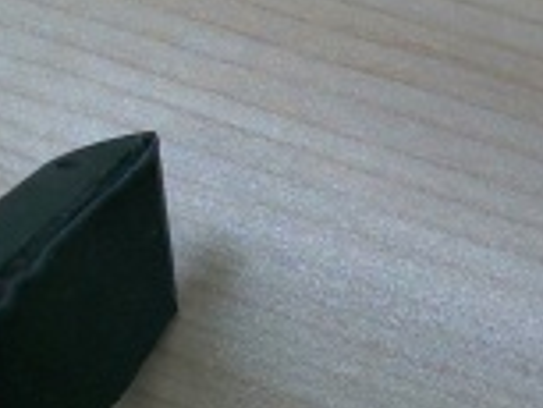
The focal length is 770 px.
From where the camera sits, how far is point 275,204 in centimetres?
10.8

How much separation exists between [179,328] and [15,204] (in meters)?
0.033

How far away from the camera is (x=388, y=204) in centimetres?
10.4

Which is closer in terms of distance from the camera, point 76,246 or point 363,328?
point 76,246

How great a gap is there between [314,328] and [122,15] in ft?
0.190

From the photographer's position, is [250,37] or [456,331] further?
[250,37]

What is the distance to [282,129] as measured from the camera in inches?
4.39

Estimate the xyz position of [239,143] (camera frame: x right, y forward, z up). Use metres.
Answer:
(-0.004, 0.112, 0.009)

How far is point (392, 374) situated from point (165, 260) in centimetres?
3.0

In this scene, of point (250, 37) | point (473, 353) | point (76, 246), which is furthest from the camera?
point (250, 37)

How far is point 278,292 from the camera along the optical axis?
0.103 m

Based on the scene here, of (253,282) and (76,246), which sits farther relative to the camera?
(253,282)

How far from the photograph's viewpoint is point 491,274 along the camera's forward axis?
0.320 feet

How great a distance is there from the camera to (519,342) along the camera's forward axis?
0.094 meters

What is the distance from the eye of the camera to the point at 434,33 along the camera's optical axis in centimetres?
11.2

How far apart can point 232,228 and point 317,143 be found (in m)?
0.016

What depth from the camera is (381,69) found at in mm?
112

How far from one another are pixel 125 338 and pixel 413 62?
56 millimetres

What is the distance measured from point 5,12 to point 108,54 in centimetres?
1.9

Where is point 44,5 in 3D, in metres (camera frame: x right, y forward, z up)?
(-0.034, 0.128, 0.031)

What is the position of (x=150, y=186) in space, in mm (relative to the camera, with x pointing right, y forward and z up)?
(-12, 86, 2)

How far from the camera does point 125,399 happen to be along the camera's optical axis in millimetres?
102

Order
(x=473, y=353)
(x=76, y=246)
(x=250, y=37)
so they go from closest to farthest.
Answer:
(x=76, y=246)
(x=473, y=353)
(x=250, y=37)
